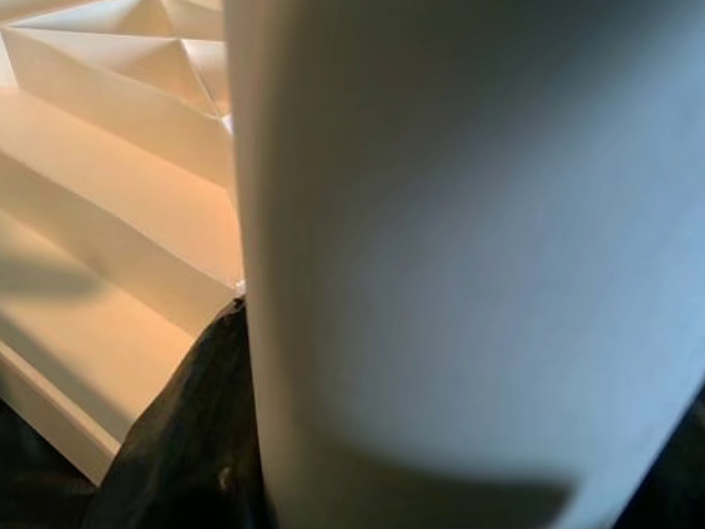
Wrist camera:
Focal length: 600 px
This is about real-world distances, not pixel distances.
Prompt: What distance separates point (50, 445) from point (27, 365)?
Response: about 21 mm

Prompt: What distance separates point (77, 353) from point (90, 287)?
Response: about 26 mm

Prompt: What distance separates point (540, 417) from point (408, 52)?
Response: about 33 mm

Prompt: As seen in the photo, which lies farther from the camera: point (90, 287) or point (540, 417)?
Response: point (90, 287)

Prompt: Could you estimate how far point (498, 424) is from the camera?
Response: about 53 mm

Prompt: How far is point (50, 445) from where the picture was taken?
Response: about 150 mm

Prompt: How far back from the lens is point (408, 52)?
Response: about 45 mm

